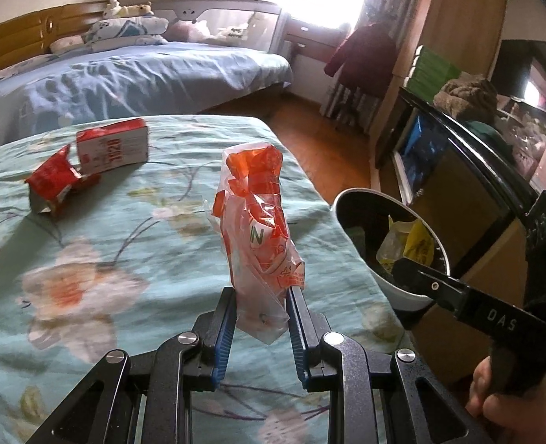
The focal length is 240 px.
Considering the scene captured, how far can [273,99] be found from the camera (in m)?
1.602

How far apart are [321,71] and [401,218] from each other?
2.409 meters

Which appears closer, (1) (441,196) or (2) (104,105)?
(2) (104,105)

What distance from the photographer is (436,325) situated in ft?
1.287

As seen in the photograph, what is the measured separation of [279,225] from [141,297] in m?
0.108

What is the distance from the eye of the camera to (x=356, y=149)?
6.040ft

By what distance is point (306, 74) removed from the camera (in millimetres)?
2248

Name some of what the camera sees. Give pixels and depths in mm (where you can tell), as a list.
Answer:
- cabinet (460, 194): 427 mm
- blue cover (133, 80): 472 mm
- floral bedspread (74, 249): 149 mm
- packet (416, 245)
- torn red carton (57, 182): 146 mm

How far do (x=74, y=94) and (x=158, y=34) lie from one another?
4.959 ft

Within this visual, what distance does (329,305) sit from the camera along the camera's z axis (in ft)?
0.583

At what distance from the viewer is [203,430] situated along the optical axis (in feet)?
0.305

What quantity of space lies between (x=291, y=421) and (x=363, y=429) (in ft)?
0.323

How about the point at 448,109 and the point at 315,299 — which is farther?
the point at 448,109

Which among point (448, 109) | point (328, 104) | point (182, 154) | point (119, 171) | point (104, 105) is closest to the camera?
point (119, 171)

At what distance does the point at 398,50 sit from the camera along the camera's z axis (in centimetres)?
149.6

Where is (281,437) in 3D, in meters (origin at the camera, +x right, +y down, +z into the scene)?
(0.007, 0.124, 0.100)

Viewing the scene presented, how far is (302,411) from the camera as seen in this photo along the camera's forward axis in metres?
0.114

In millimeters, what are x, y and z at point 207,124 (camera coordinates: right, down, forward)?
(-102, -155, 354)
